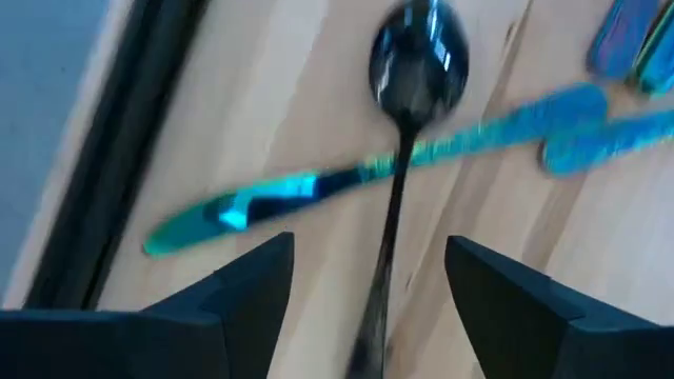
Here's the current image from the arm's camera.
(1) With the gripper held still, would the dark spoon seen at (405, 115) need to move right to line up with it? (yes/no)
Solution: No
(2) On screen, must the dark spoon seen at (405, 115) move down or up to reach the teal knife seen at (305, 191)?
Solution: Down
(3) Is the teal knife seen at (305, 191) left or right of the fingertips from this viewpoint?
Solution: Left
